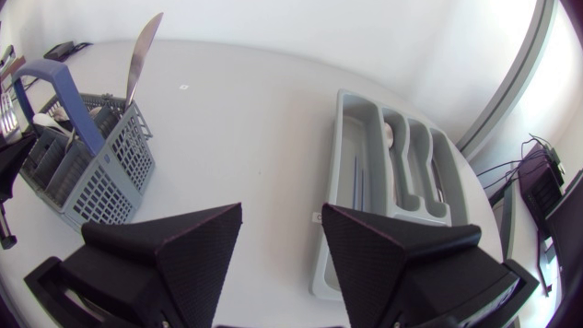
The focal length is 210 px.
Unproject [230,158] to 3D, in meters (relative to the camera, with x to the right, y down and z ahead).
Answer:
(-0.092, -0.009, 0.307)

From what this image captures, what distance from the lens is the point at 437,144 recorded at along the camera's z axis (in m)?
0.403

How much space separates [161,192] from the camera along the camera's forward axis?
0.815 feet

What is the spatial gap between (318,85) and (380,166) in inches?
11.06

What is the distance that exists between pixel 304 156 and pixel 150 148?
0.837 feet

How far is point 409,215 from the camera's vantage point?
0.252 metres

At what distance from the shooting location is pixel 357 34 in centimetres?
50.5

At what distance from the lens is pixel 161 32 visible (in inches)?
20.62

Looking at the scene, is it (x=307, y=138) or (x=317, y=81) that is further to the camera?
(x=317, y=81)

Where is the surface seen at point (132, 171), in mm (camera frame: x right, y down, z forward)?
(-194, 12, 202)

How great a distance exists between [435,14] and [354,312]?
71.2 cm

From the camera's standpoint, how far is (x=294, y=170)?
0.317 meters

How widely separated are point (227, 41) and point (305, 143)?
468 millimetres

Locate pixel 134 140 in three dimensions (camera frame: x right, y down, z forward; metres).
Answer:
(-0.187, -0.026, 0.199)

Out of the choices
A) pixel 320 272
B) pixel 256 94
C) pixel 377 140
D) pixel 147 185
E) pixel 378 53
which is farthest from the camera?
pixel 378 53

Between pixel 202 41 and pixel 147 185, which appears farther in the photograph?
pixel 202 41

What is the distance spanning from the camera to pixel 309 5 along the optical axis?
45.8 cm

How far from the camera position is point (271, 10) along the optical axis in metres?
0.479

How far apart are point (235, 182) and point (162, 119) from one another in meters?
0.196

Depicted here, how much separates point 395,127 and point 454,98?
1.547ft

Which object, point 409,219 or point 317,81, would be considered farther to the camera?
point 317,81

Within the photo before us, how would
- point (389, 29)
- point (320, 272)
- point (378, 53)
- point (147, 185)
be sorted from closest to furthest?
1. point (320, 272)
2. point (147, 185)
3. point (389, 29)
4. point (378, 53)

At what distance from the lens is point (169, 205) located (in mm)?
240
